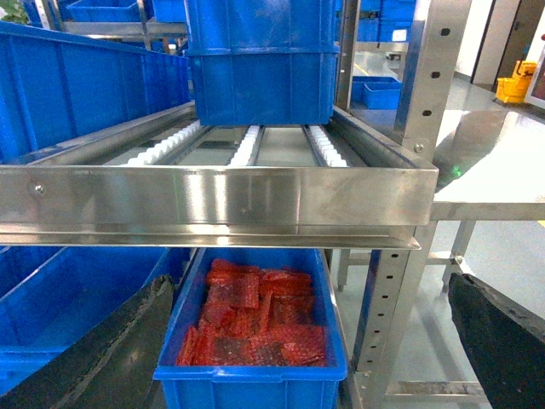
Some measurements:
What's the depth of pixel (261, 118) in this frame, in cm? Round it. 82
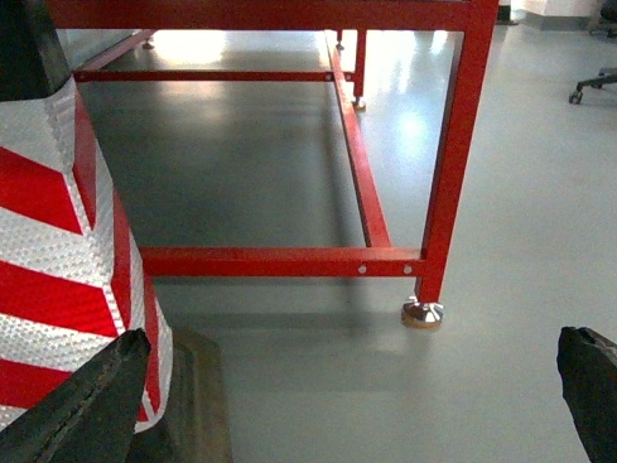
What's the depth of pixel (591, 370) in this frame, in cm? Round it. 9
